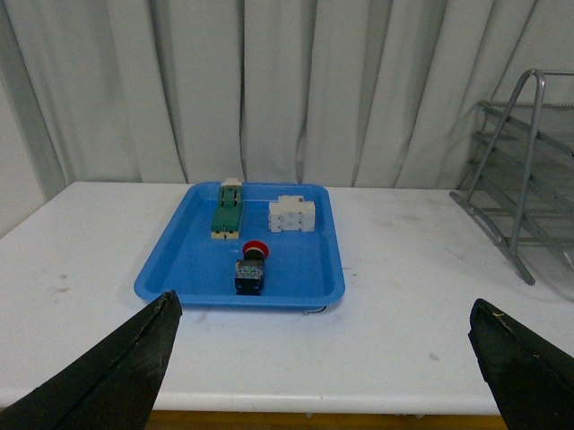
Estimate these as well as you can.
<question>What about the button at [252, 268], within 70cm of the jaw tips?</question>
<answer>Yes</answer>
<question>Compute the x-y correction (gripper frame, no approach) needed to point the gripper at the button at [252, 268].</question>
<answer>Left 5.4cm and down 22.3cm</answer>
